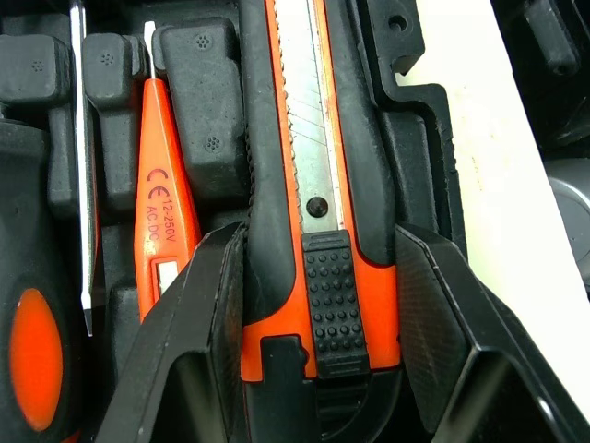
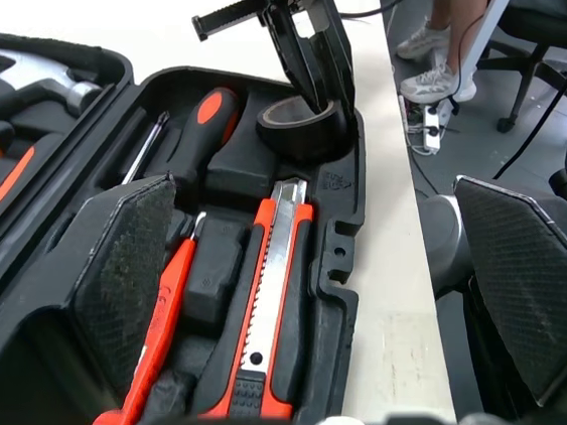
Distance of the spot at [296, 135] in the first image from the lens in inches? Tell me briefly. About 3.6 inches.
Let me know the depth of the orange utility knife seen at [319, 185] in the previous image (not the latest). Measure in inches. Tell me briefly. About 3.5 inches from the camera.
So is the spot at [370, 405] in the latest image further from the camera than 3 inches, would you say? Yes.
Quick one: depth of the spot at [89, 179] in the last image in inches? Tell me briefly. 8.8 inches or so.
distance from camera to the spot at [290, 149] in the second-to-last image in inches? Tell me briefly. 3.6 inches from the camera.
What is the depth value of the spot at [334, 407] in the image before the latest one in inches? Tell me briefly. Roughly 3.2 inches from the viewpoint.
